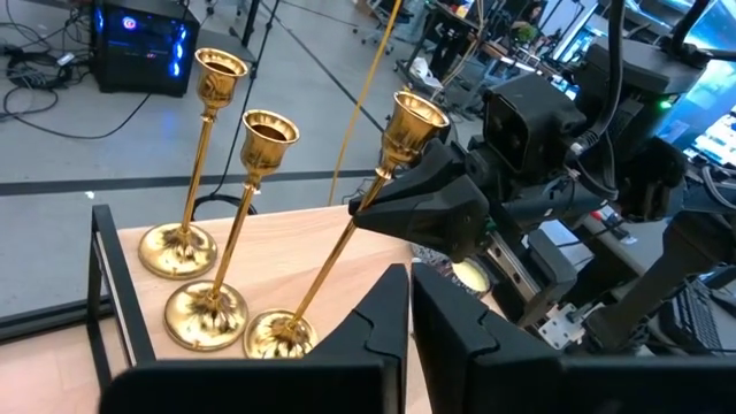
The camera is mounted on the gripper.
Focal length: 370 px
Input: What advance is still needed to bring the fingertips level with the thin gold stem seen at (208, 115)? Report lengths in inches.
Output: 7.1 inches forward.
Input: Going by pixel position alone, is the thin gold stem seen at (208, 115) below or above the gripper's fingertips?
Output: The thin gold stem seen at (208, 115) appears above the gripper's fingertips in the image.
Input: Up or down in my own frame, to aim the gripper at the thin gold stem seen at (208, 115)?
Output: Move up.
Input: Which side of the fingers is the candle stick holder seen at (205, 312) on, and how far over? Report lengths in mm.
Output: Roughly 148 millimetres to the left.
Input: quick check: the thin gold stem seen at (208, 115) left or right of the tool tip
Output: The answer is left.
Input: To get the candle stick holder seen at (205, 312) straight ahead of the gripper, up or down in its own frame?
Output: Go down.
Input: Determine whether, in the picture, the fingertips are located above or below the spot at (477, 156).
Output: In the picture, the fingertips are below the spot at (477, 156).
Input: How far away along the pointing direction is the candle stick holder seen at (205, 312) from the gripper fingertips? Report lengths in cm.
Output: About 16.3 centimetres, forward only.
